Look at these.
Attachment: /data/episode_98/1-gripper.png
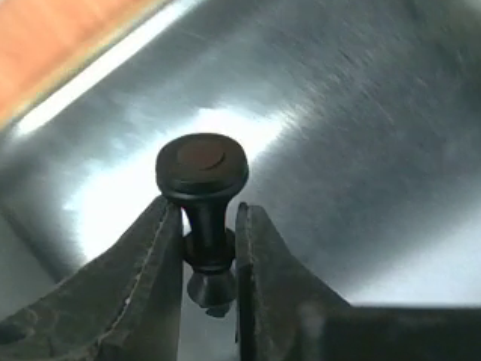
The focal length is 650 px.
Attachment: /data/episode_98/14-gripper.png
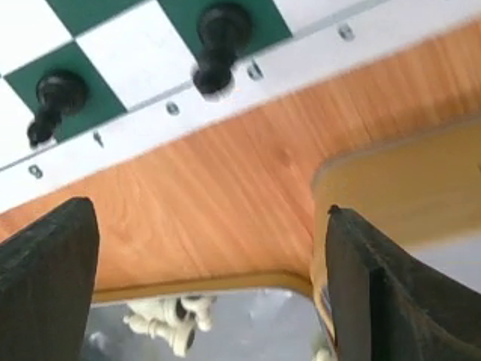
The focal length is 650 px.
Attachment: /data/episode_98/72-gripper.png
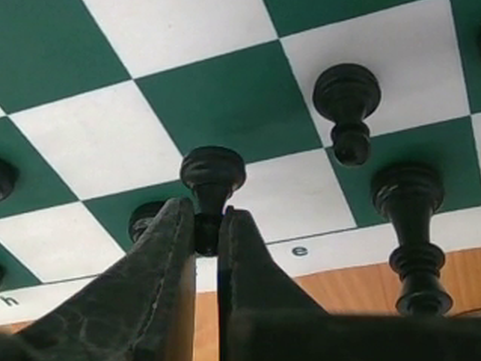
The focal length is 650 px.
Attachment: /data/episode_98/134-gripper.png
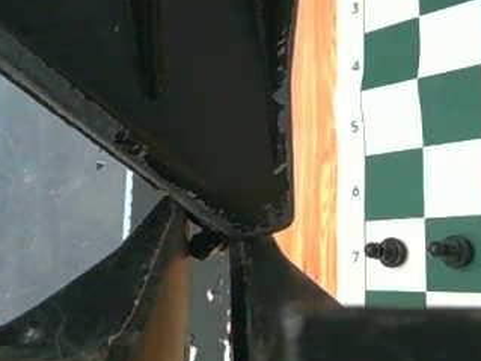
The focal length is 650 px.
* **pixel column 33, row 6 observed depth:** 9.0 centimetres
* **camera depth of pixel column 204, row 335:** 45.2 centimetres
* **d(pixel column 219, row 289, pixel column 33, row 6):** 37.0 centimetres
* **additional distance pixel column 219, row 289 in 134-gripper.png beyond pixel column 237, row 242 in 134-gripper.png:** 33.1 centimetres
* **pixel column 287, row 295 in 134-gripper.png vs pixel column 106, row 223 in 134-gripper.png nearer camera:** pixel column 287, row 295 in 134-gripper.png
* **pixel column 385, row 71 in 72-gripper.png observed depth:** 14.9 centimetres
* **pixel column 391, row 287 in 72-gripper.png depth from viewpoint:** 22.2 centimetres
